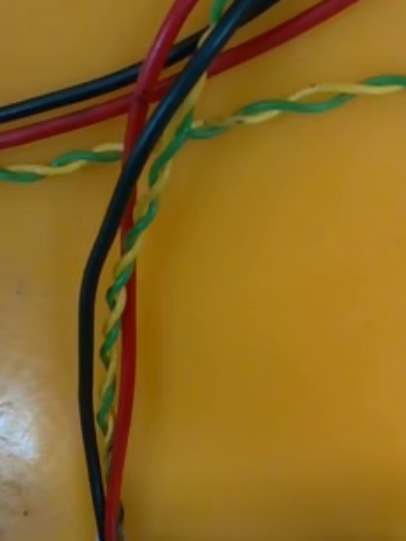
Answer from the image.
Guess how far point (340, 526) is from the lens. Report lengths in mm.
107mm
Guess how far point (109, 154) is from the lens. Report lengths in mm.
81mm
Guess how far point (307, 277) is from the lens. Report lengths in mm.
88mm
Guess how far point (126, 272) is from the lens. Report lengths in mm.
86mm
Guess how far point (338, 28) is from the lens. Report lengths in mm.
75mm
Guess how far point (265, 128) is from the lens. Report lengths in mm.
80mm
